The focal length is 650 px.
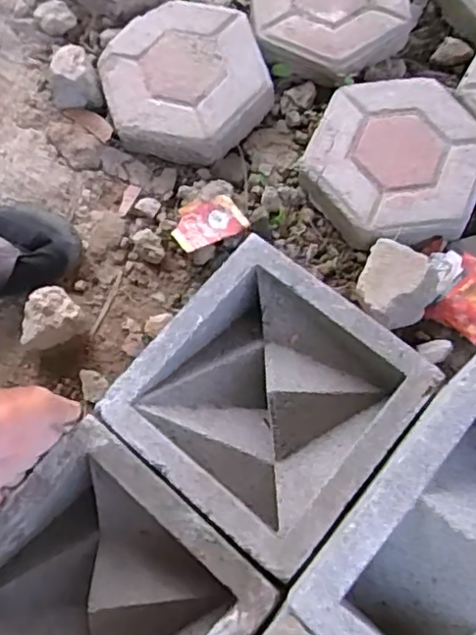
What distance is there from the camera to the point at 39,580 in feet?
1.66

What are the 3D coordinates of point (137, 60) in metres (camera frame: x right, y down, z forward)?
(-0.123, -0.315, 0.789)

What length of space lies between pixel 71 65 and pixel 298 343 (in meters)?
0.47

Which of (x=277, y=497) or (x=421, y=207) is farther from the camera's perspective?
(x=421, y=207)

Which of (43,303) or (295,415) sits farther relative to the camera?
(43,303)

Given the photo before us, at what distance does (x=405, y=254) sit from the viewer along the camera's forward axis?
684 mm

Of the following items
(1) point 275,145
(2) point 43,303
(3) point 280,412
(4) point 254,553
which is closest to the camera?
(4) point 254,553

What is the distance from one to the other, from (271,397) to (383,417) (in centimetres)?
8.9

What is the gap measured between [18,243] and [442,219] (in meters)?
0.48

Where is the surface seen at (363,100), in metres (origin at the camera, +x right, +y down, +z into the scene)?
(0.149, -0.257, 0.758)

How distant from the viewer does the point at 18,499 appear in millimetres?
495

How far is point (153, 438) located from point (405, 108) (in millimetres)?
495

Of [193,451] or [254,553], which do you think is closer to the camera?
[254,553]

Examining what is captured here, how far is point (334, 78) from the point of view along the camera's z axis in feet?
2.65

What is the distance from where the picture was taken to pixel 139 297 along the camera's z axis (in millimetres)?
763

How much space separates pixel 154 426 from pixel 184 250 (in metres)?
0.29

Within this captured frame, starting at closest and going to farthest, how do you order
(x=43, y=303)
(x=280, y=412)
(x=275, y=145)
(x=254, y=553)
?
(x=254, y=553), (x=280, y=412), (x=43, y=303), (x=275, y=145)

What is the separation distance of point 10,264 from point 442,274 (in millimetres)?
479

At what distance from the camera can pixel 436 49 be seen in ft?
2.79

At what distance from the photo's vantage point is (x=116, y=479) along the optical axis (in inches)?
19.56

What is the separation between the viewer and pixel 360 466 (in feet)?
1.59

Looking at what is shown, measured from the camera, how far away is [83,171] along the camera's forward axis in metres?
0.79

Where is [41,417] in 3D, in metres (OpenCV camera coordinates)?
(-0.136, 0.069, 0.456)
